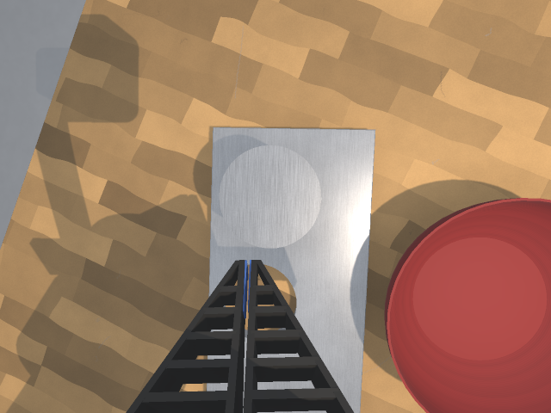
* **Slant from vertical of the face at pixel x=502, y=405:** 34 deg
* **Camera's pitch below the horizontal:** 83 deg
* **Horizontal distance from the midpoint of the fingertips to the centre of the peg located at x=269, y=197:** 25 millimeters
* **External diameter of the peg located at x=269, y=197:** 53 millimeters
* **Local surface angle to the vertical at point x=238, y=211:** 90 deg
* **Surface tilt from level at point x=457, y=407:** 64 deg
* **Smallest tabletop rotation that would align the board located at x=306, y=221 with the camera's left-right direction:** 88 deg
